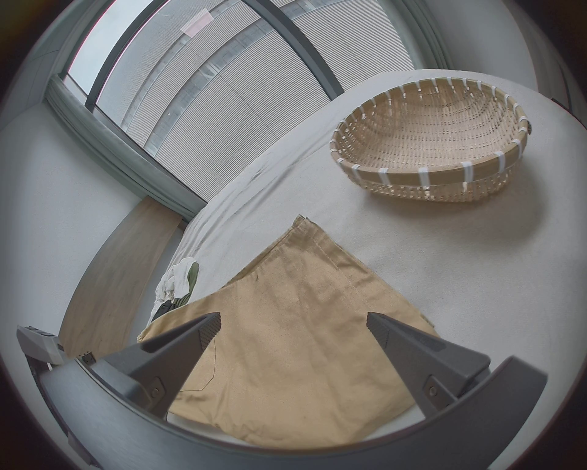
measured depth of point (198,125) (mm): 916
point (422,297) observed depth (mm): 106
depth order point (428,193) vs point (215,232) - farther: point (215,232)
